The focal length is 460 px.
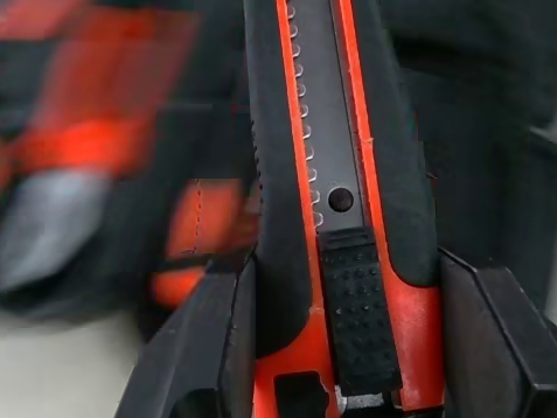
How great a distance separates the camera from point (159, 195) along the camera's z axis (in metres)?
0.17

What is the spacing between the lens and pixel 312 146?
10.4 centimetres

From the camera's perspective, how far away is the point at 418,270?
9.2cm

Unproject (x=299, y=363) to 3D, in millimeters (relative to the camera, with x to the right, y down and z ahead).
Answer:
(4, 31, 90)

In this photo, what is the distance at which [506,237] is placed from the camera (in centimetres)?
13.7

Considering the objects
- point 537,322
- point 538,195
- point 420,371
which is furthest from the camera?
point 538,195

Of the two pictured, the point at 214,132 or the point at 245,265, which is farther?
the point at 214,132

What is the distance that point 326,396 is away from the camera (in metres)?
0.09

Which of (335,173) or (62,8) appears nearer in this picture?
(335,173)

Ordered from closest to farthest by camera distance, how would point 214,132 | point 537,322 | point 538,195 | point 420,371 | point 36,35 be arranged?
point 537,322 < point 420,371 < point 538,195 < point 214,132 < point 36,35

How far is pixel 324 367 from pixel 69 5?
0.685 ft

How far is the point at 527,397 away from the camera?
0.06 metres

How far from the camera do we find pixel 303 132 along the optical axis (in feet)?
0.34

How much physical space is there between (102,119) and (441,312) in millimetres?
151

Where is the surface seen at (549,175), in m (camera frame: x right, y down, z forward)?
(0.082, -0.010, 0.135)

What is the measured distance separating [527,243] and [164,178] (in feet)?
0.40

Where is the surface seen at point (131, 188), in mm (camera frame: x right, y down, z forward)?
(-52, -7, 169)

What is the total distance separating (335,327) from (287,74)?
0.06 metres

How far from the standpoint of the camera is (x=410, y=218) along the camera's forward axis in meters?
0.10

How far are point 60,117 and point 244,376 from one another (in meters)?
0.16

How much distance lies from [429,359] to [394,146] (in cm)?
4.5

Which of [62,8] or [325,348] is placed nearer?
[325,348]

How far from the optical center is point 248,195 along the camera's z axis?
161 mm
